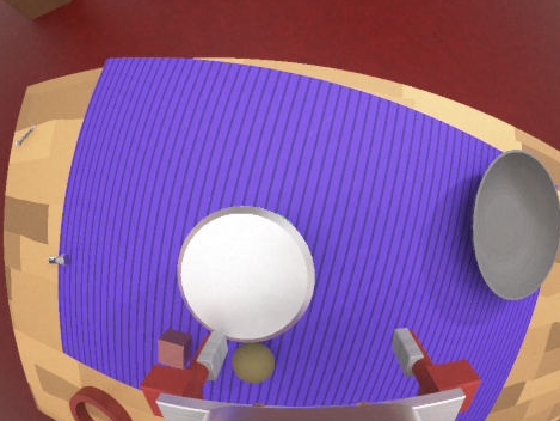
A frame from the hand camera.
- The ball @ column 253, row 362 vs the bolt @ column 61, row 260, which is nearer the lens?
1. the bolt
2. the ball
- 2. the ball
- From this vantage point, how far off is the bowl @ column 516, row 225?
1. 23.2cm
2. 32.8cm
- 1. 23.2cm
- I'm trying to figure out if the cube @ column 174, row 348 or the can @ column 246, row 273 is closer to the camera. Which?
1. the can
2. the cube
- 1. the can
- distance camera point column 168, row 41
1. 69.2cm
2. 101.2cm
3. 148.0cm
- 2. 101.2cm
